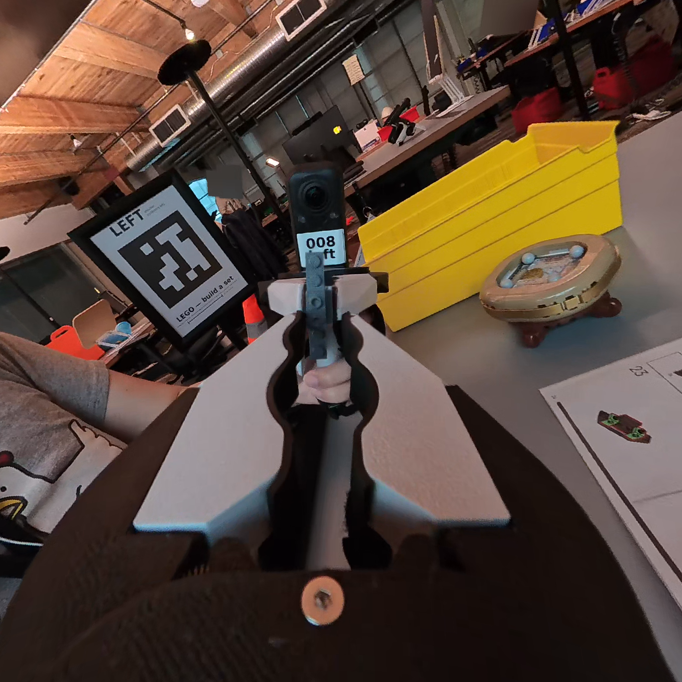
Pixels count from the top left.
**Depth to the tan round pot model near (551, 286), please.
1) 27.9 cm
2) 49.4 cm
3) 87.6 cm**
1

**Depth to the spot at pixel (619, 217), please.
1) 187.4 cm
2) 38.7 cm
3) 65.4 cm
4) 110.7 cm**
2

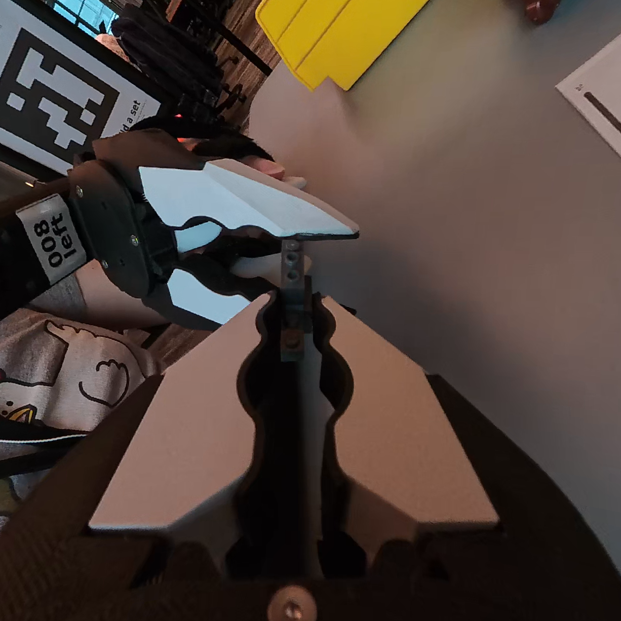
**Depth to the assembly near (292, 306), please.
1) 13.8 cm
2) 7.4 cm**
1

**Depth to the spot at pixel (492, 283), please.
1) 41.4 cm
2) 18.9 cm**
2

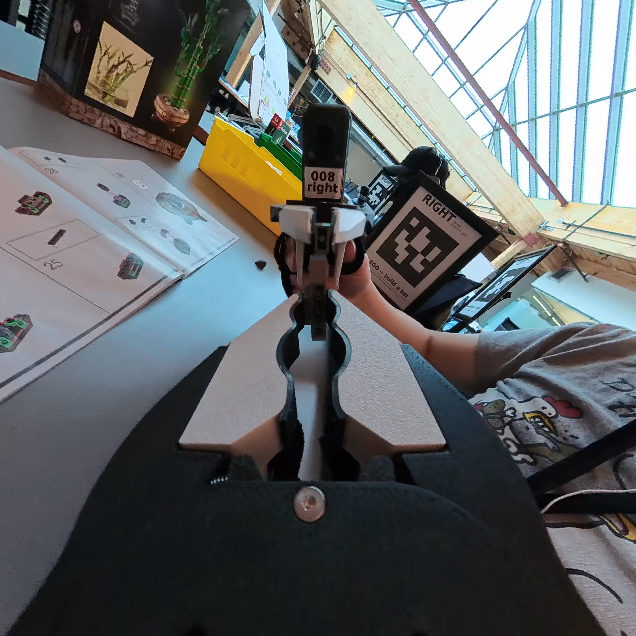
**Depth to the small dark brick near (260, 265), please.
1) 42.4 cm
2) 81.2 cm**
1

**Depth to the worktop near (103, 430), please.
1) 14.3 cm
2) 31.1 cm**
1

